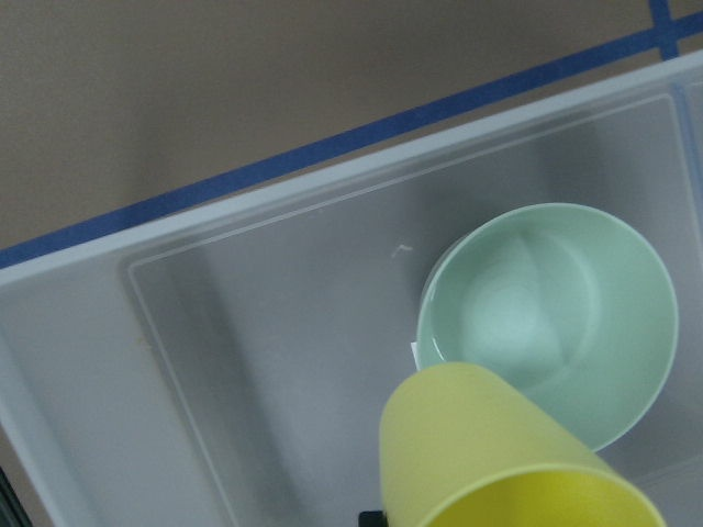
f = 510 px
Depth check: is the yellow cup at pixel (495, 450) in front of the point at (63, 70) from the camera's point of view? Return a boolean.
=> True
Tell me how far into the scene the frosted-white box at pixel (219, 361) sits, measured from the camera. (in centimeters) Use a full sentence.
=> The range from the camera to the frosted-white box at pixel (219, 361) is 26.5 cm.
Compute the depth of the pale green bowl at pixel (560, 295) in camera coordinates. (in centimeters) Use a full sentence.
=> From the lens, the pale green bowl at pixel (560, 295) is about 27.6 cm away.
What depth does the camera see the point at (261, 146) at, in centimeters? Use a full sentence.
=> Relative to the camera, the point at (261, 146) sits at a depth of 24.9 cm.
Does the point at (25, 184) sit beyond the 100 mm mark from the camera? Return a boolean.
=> True
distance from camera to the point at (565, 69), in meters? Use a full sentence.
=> Looking through the camera, the point at (565, 69) is about 0.256 m away.
